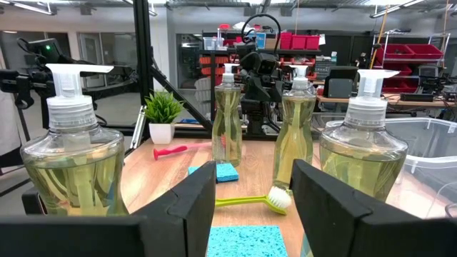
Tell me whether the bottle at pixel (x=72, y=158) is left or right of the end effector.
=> Left.
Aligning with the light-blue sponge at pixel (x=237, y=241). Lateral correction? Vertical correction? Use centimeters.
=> 0.1 centimetres to the left / 19.7 centimetres down.
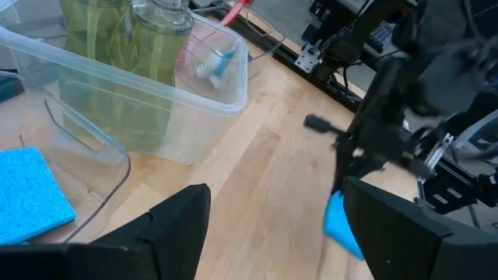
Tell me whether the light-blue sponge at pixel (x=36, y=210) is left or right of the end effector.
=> Left.
